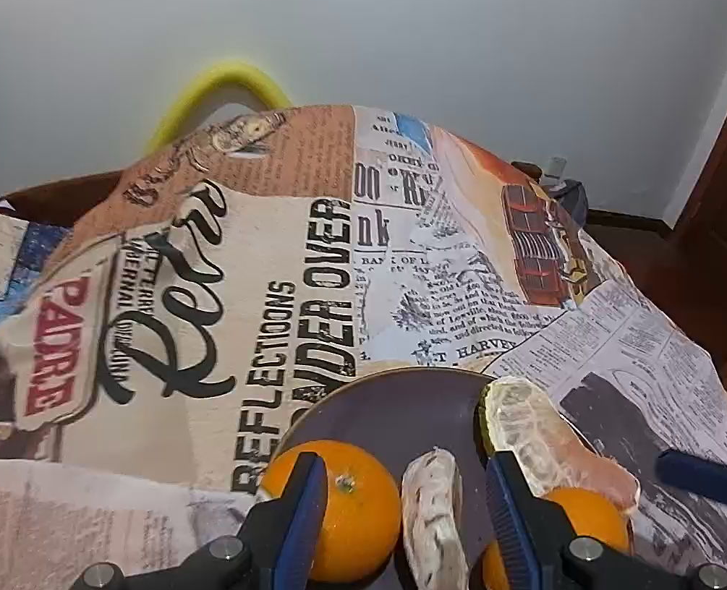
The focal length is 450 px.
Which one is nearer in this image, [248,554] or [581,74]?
[248,554]

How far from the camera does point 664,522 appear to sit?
197mm

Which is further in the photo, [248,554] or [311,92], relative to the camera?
[311,92]

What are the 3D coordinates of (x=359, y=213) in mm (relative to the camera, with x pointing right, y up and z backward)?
(-5, 85, -459)

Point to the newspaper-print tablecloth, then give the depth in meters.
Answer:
[179, 334], 0.300 meters

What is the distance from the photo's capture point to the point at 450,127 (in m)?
1.467

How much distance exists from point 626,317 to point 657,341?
0.043 metres

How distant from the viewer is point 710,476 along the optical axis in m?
0.133

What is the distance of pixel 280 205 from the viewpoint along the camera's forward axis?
44.5cm

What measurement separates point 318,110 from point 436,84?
0.958m

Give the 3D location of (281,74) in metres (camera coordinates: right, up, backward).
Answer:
(-0.259, 0.675, -1.223)

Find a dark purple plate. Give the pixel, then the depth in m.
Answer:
(403,406), 0.241 m

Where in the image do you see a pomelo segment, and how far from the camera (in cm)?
[435, 551], 15.0 cm

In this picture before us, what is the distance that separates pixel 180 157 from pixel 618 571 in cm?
58.2

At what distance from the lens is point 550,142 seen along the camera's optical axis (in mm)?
1584

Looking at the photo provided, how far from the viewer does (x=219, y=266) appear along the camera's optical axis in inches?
14.97

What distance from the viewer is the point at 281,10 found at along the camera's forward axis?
1089mm

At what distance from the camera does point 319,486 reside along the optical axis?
0.104m

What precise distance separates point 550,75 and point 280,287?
149.1 centimetres

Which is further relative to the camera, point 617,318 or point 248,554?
point 617,318
